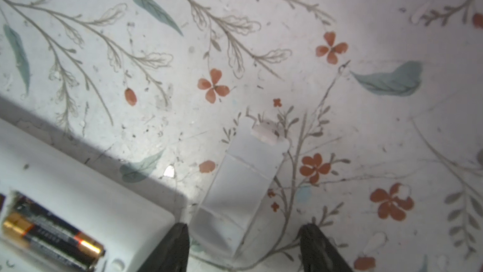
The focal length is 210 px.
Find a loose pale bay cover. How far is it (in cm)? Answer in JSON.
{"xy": [244, 181], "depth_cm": 9.9}
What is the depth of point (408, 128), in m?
0.089
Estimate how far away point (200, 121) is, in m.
0.100
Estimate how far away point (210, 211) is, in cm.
10.2
